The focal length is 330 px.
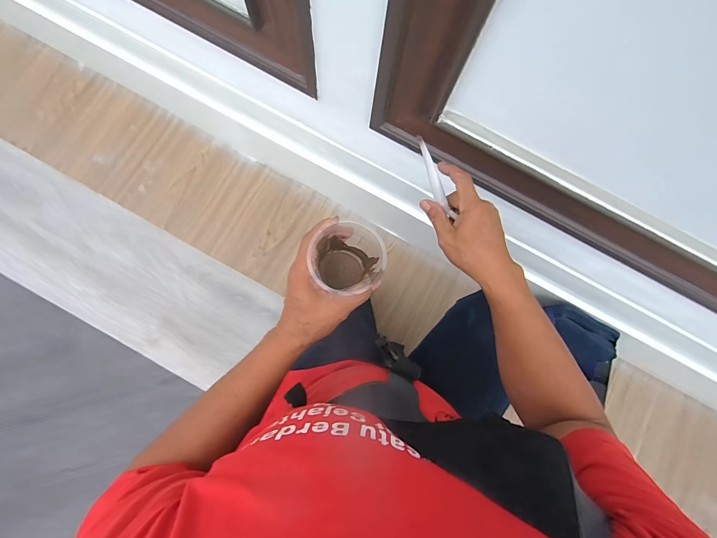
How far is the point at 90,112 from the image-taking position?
0.949 meters

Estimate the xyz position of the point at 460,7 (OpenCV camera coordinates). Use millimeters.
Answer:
(99, -253, 320)

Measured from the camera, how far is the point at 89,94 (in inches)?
37.58

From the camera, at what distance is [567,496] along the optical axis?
0.223m

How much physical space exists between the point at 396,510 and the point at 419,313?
74.4 centimetres

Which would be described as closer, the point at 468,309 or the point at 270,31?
the point at 270,31

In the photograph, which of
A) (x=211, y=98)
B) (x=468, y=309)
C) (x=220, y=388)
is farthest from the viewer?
(x=211, y=98)

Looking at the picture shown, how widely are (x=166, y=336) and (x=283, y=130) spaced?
1.999 ft

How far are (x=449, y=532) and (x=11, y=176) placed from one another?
4.290ft

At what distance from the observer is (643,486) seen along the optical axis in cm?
29.6

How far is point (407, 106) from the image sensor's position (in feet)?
1.620

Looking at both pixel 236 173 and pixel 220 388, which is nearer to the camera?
pixel 220 388

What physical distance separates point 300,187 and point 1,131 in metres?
0.853

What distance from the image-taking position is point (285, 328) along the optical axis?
38.9 centimetres

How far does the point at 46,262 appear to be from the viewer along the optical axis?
89.9 centimetres

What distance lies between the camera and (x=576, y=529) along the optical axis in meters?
0.210

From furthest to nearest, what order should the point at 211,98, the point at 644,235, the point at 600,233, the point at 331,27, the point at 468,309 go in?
the point at 211,98
the point at 468,309
the point at 600,233
the point at 644,235
the point at 331,27

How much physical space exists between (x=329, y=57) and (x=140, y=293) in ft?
2.555

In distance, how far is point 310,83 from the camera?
1.766 ft

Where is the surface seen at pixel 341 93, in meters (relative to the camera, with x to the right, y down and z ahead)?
(-0.027, -0.278, 0.525)

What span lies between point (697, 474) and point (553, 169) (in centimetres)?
108.5

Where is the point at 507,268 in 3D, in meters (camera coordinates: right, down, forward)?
(0.183, 0.000, 0.405)

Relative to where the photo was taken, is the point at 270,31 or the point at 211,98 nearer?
the point at 270,31
